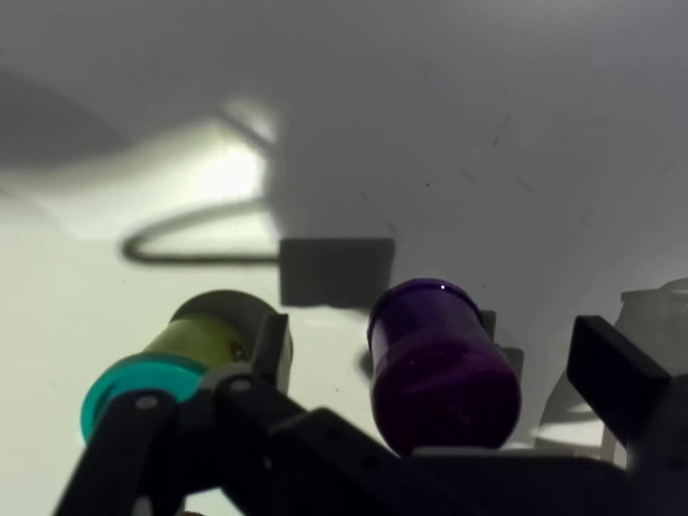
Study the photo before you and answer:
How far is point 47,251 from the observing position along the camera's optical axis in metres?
0.206

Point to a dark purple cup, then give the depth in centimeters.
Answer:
(438,359), 15.4 centimeters

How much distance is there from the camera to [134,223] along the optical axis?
0.662 ft

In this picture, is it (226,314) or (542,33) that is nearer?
(542,33)

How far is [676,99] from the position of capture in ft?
0.599

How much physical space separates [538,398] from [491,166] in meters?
0.100

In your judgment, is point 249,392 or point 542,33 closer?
point 249,392

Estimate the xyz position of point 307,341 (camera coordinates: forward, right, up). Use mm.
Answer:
(215, -15, -34)

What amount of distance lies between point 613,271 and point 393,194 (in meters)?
0.089

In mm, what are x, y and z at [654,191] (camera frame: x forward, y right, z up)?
(192, 112, 24)

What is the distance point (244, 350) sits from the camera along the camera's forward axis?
206 millimetres

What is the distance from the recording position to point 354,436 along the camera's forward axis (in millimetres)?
92

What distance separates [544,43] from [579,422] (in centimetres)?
15.2

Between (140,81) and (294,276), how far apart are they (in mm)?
90

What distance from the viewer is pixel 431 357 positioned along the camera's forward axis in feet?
0.508

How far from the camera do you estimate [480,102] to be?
184mm

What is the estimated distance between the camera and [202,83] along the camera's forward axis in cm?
18.5

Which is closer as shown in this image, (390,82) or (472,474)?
(472,474)
